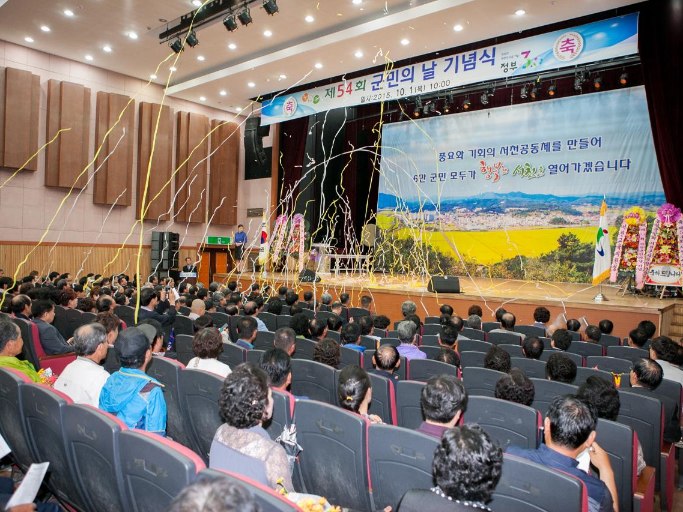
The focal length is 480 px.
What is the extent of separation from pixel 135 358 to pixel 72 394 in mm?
466

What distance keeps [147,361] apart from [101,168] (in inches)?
449

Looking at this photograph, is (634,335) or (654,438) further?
(634,335)

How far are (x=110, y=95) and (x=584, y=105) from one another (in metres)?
11.3

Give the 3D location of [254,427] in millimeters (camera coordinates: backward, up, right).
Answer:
(-1813, -650, -330)

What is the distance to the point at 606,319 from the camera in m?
7.10

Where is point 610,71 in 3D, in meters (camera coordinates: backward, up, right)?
(-9.79, 3.76, 5.47)

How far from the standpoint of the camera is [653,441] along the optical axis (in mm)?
2631

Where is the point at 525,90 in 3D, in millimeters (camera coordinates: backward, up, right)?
(-9586, 3292, 3673)

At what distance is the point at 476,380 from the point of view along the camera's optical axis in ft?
10.2

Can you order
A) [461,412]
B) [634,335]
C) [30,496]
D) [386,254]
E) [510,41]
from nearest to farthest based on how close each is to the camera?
1. [30,496]
2. [461,412]
3. [634,335]
4. [510,41]
5. [386,254]

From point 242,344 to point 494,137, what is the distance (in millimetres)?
9202

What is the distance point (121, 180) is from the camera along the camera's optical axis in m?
12.5

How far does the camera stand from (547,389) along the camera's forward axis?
9.32ft

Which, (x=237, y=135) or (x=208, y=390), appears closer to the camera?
(x=208, y=390)

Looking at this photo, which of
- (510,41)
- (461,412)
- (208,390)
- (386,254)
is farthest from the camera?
(386,254)

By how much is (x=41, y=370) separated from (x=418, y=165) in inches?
411

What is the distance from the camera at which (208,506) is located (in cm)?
82

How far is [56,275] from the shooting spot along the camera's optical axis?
922 centimetres

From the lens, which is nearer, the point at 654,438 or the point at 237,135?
the point at 654,438

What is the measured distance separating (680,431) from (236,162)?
13.8 m

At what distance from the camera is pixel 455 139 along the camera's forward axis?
38.8 ft

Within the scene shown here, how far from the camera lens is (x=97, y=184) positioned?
12.2m
